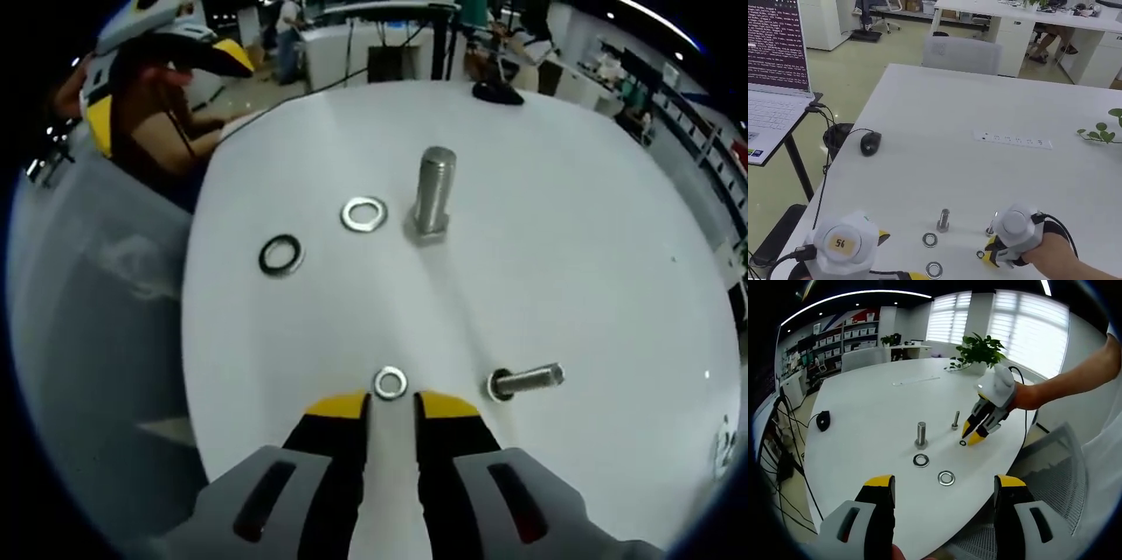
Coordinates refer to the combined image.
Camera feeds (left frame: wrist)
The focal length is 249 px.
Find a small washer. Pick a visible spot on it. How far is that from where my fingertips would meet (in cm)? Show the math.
Where the fingertips would meet: at (389, 398), depth ≈ 12.5 cm
Small washer: at (391, 381), depth ≈ 13.0 cm
Ahead = object depth - fingertip depth = 13.0 - 12.5 = 0.5 cm
Right of the fingertips ≈ 0.1 cm
Down from the fingertips ≈ -0.8 cm
Straight-line distance = √(ahead² + right² + down²) = √(0.5² + 0.1² + (-0.8)²) = 0.9 cm
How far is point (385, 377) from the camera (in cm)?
13.2
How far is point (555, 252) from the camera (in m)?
0.17
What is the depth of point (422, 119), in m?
0.26
